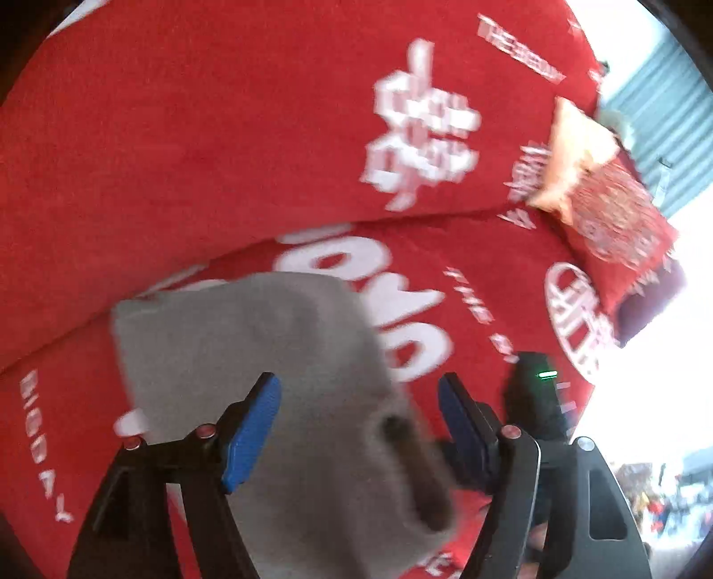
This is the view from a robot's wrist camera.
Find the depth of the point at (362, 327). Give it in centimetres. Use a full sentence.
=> As far as I can tell, the point at (362, 327) is 31.4 cm from the camera.
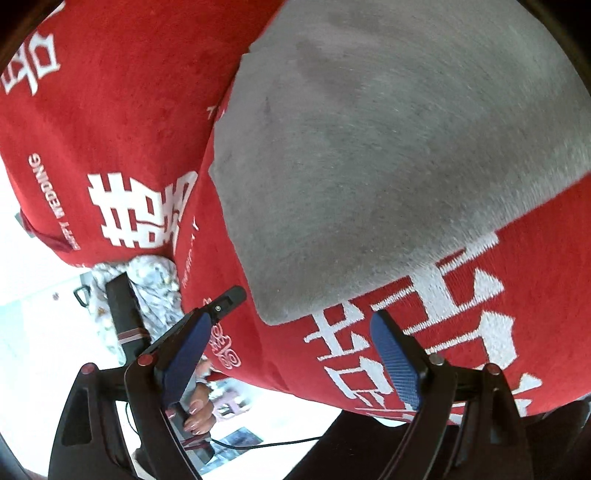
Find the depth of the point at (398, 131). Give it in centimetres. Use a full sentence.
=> As far as I can tell, the point at (398, 131) is 9.9 cm from the camera.
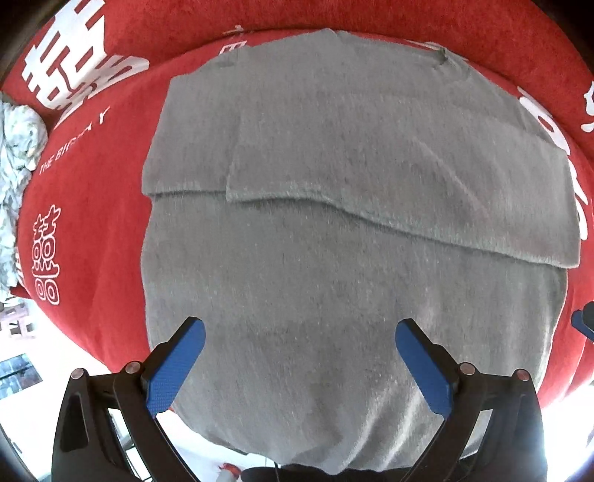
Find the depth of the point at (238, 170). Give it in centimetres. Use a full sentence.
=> As far as I can tell, the point at (238, 170) is 15.9 cm from the camera.
